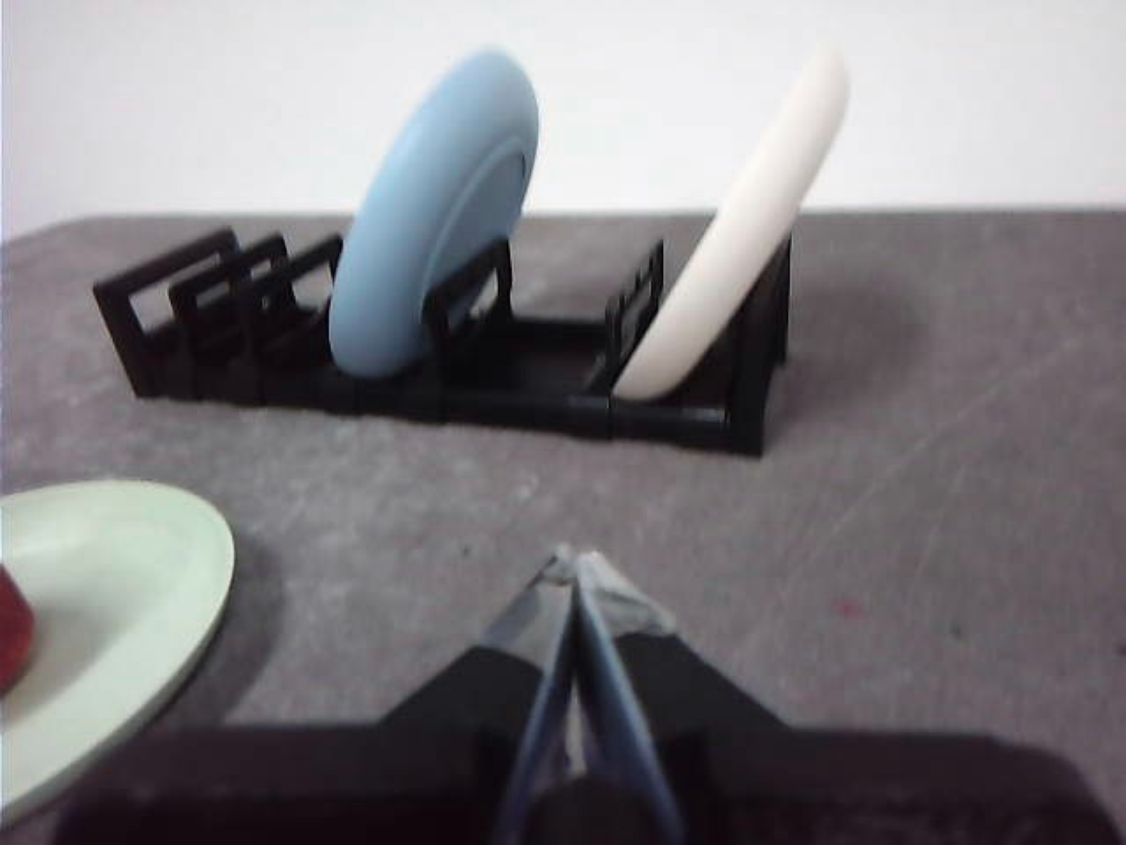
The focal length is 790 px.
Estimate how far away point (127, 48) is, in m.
0.85
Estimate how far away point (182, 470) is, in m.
0.43
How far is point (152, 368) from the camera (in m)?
0.51
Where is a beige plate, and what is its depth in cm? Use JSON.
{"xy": [739, 231], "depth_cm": 31.8}
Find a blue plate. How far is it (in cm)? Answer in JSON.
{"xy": [431, 212], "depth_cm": 36.7}
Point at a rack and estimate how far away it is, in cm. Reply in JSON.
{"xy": [530, 377], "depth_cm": 48.4}
